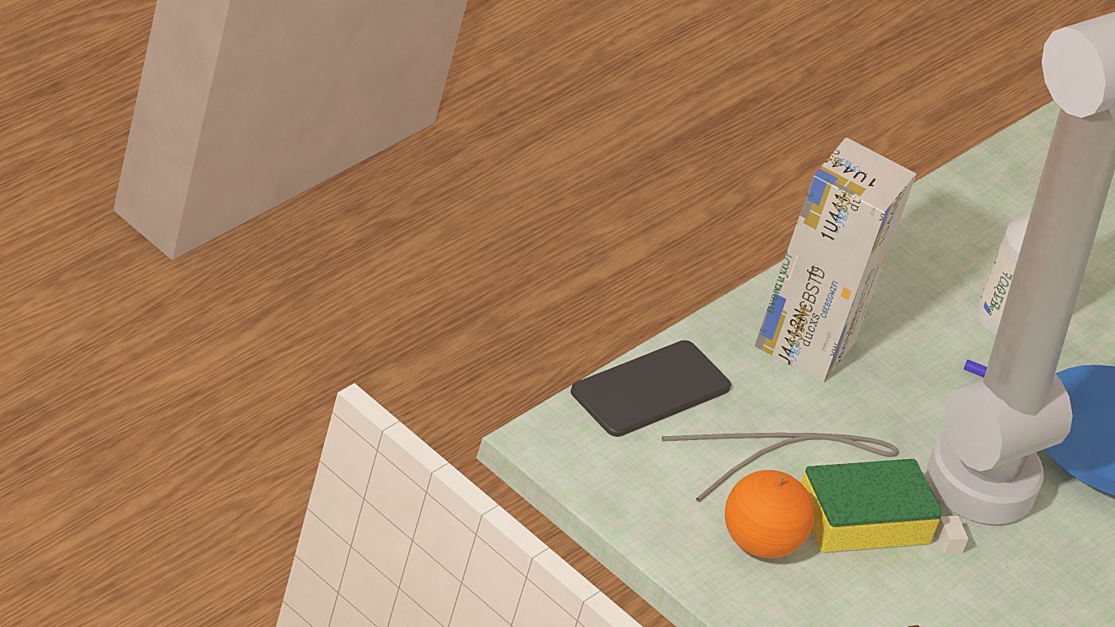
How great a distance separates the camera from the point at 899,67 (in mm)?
6043

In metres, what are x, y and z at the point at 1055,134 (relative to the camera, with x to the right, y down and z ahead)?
(0.423, -0.152, 3.893)

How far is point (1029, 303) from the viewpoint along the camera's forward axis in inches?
156.63

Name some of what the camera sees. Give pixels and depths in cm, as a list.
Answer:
- phone (650, 387): 413.5 cm
- block (951, 535): 406.5 cm

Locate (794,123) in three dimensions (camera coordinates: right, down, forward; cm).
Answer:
(30.5, -24.5, 590.8)

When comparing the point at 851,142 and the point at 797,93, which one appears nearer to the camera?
the point at 851,142

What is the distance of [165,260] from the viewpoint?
5458 millimetres

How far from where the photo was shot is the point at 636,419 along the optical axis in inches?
161.42

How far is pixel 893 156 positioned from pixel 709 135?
24.5cm

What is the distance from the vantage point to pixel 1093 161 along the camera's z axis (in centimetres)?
387.9

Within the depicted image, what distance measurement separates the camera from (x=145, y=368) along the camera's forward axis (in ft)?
17.44

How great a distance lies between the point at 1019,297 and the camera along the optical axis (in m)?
3.98

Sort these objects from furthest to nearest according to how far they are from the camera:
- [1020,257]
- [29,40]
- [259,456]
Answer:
[29,40] > [259,456] > [1020,257]

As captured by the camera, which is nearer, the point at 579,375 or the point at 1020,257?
the point at 1020,257

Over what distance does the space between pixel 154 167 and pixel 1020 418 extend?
1.64 metres

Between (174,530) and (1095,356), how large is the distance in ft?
4.14

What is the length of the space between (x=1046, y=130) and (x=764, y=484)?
0.72 m

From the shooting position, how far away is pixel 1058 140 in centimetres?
388.6
